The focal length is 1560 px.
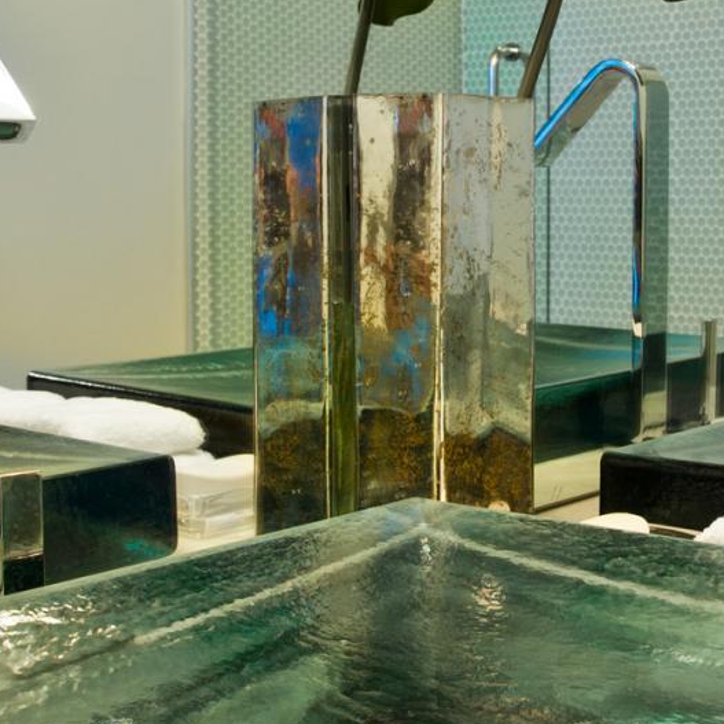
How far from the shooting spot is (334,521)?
796 mm

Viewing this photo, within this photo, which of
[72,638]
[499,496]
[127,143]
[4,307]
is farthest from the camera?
[127,143]

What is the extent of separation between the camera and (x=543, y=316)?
59.6 inches

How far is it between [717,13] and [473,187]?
1.63m

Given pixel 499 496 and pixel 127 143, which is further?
pixel 127 143

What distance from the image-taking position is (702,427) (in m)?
1.14

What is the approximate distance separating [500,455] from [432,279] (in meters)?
0.12

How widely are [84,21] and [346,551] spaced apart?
4.30 feet

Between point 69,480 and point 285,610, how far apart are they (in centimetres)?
13

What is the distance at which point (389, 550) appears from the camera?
0.79 meters

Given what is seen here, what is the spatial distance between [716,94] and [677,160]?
0.38 ft

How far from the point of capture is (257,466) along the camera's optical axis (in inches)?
35.8

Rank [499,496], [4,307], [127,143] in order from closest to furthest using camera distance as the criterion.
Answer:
[499,496] < [4,307] < [127,143]

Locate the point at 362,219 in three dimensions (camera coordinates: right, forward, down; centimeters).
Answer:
(0, 86, -8)

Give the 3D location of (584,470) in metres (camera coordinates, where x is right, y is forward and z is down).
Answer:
(0.18, 1.27, 0.09)

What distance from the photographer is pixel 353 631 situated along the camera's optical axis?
705mm

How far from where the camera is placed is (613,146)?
7.13ft

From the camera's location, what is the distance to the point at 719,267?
2.29 m

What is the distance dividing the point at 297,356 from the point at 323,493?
79 mm

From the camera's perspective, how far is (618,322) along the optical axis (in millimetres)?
1405

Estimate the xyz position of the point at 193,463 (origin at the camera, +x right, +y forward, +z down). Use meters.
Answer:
(-0.12, 1.10, 0.07)

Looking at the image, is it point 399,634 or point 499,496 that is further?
point 499,496
